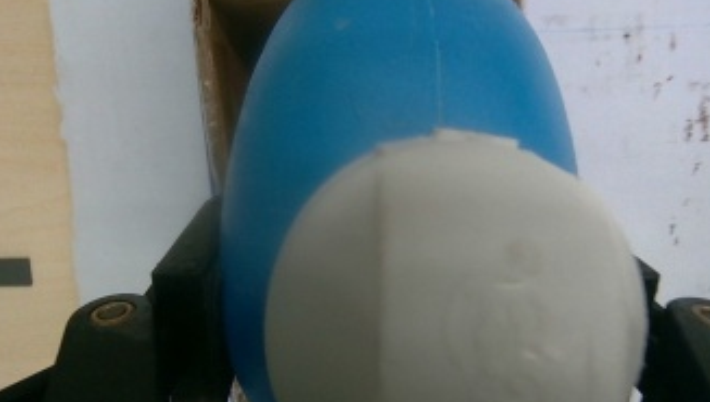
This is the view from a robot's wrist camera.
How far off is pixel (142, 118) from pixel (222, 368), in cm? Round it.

I get 27 cm.

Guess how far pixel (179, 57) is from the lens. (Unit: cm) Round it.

30 cm or so.

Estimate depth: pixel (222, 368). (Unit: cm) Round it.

The camera is 8 cm from pixel (222, 368).

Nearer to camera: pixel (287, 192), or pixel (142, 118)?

Going with pixel (287, 192).

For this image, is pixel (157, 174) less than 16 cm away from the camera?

no

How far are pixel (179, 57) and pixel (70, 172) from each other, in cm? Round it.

Around 11 cm.

